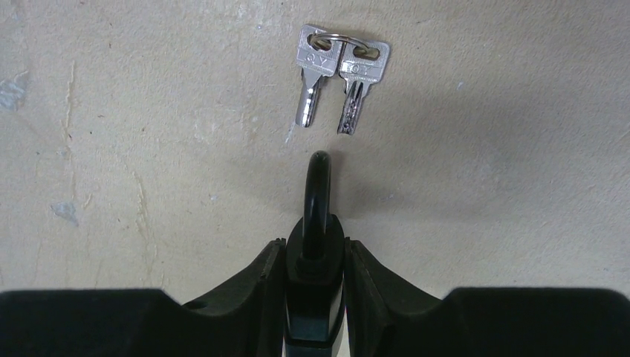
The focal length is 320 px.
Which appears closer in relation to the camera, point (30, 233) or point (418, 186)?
point (418, 186)

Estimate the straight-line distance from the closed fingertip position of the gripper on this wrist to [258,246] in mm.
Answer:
50

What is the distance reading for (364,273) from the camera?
0.316 feet

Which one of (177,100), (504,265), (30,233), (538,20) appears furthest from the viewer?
(30,233)

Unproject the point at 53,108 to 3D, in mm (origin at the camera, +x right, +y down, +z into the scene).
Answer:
(-132, -37, 158)

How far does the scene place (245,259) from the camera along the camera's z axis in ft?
0.625

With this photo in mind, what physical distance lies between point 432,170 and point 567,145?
0.055 metres

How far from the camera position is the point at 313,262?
0.121 meters

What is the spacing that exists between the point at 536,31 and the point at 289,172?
11.5 cm

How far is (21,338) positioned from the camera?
0.099 feet

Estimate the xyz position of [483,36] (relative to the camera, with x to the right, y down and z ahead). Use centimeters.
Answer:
(6.1, -5.4, 11.9)

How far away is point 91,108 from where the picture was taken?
155mm

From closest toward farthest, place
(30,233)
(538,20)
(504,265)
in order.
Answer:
(538,20) → (504,265) → (30,233)

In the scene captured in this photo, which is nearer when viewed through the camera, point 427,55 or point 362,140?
point 427,55

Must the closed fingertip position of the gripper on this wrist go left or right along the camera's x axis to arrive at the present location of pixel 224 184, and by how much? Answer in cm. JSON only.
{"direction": "left", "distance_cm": 4.8}

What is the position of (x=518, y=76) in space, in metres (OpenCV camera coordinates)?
(0.077, -0.041, 0.124)

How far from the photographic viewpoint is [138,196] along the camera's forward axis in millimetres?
178

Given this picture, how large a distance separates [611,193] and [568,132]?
0.038 meters

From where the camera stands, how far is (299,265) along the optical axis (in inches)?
4.78

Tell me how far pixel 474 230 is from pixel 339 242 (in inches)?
2.90

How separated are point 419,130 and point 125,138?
5.60 inches

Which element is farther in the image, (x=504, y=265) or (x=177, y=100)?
(x=504, y=265)

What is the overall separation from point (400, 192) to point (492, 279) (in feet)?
0.246

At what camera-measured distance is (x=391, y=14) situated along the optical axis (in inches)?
4.71

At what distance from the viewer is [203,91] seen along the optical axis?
5.66 inches

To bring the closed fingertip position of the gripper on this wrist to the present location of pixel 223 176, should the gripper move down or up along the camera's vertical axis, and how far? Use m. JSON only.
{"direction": "up", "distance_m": 0.029}

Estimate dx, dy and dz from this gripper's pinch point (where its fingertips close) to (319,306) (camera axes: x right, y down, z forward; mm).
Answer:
(1, 21, -24)
